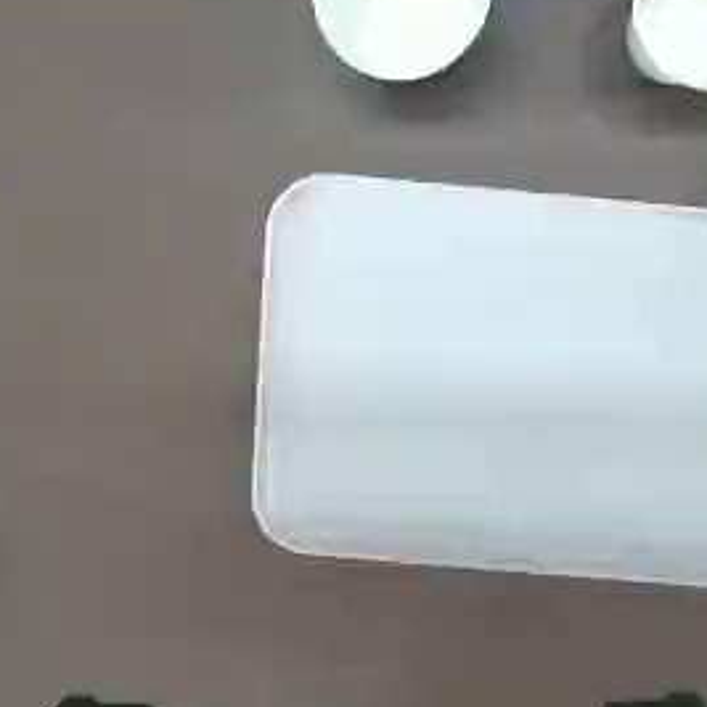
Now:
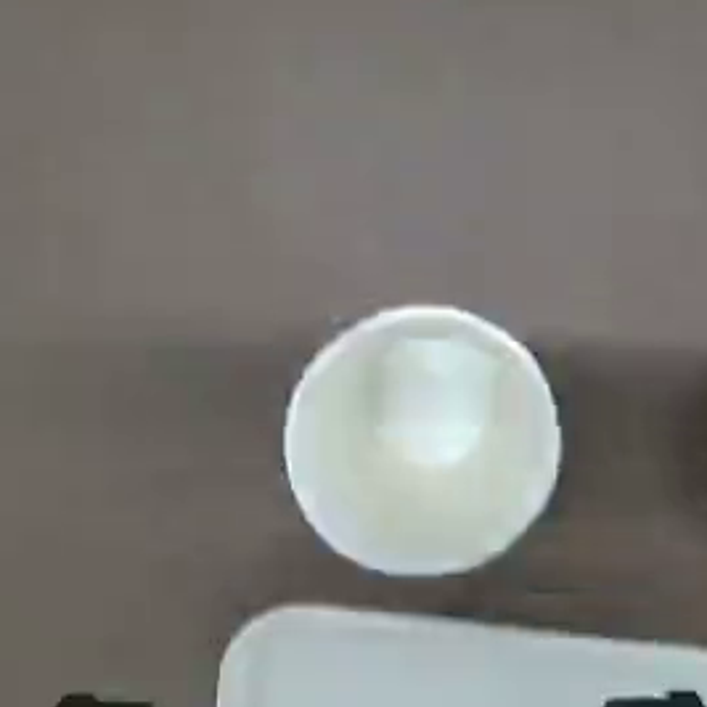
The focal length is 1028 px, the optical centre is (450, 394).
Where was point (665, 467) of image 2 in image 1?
[586, 69]
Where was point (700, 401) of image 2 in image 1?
[610, 19]
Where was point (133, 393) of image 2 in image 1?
[203, 22]
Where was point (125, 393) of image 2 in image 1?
[197, 22]
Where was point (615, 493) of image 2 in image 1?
[550, 90]
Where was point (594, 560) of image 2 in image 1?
[536, 139]
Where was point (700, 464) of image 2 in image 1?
[610, 67]
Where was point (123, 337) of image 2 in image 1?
out of view
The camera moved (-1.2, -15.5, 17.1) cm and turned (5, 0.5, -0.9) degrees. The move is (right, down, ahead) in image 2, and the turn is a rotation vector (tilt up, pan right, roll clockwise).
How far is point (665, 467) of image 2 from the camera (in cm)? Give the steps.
Same point in image 1: (586, 69)
Lens distortion: small
Without the rotation = (586, 69) rotated by (-5, -0.5, 0.9) degrees = (578, 168)
Shift in y = 168 − 467 = -299 px
Pixels from centre = 168 − 394 = -226 px
Depth = (focal length × move down − pixels from centre × move ahead) / shift = (1028 × (-15.5) − (-226) × 17.1) / (-299) = (-15934 − (-3864.6)) / (-299) = -12069.4 / (-299) = 40.4 cm
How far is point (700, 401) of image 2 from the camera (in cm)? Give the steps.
Same point in image 1: (610, 19)
Lens distortion: small
Without the rotation = (610, 19) rotated by (-5, -0.5, 0.9) degrees = (602, 121)
Shift in y = 121 − 401 = -280 px
Pixels from centre = 121 − 394 = -273 px
Depth = (focal length × move down − pixels from centre × move ahead) / shift = (1028 × (-15.5) − (-273) × 17.1) / (-280) = (-15934 − (-4668.3)) / (-280) = -11265.7 / (-280) = 40.2 cm
